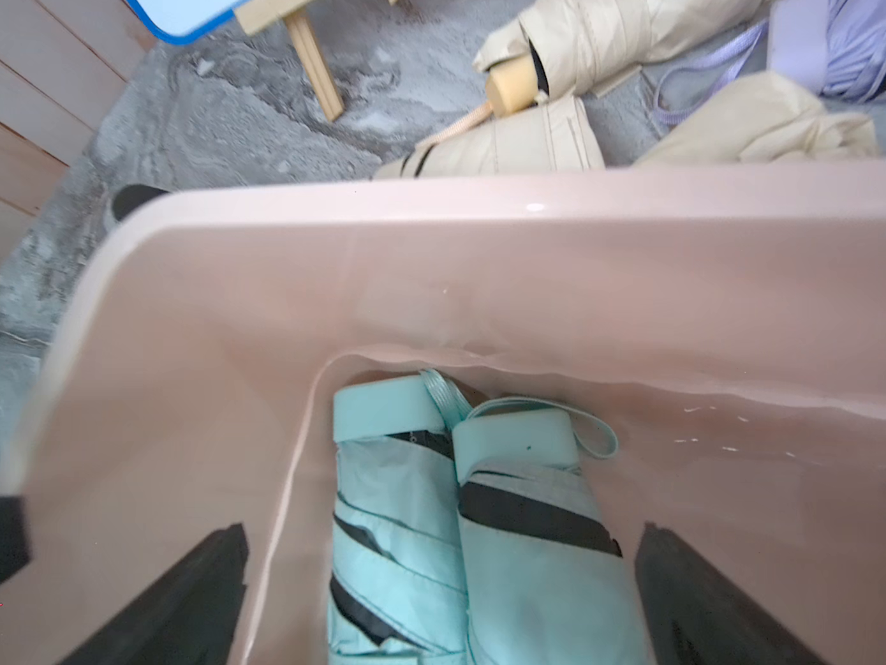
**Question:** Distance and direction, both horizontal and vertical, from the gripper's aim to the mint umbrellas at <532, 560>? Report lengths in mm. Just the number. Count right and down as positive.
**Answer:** [30, 55]

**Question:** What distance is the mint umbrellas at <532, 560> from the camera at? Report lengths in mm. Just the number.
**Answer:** 152

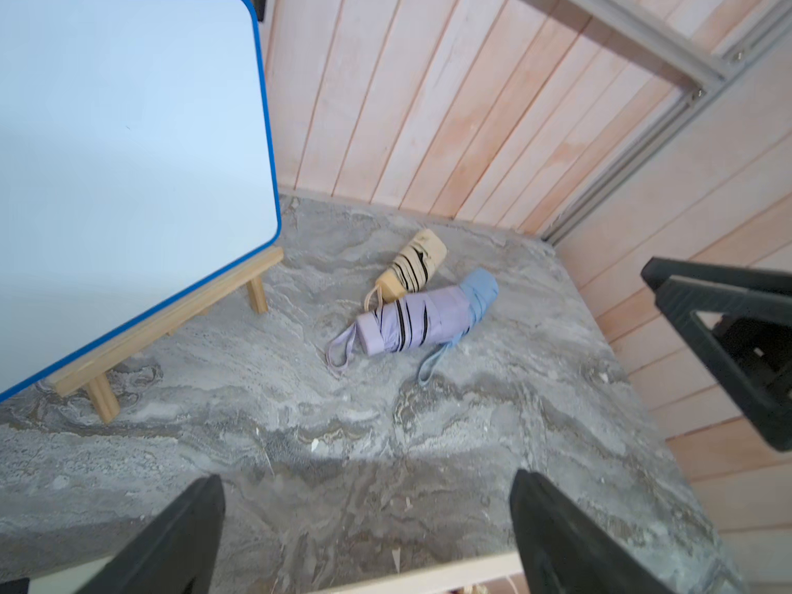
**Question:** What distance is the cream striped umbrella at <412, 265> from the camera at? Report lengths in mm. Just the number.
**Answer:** 519

